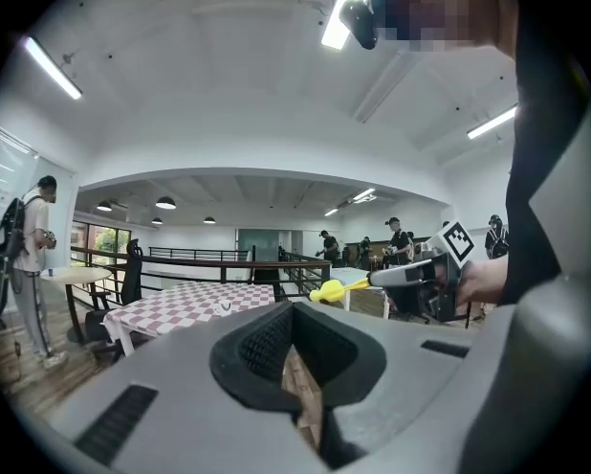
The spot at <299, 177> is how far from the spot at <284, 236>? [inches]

187.9

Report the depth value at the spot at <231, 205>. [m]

5.637

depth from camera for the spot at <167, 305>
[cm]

77.5

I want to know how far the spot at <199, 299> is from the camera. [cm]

102.4

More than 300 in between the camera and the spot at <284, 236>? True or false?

False.

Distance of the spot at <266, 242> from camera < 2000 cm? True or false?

True.

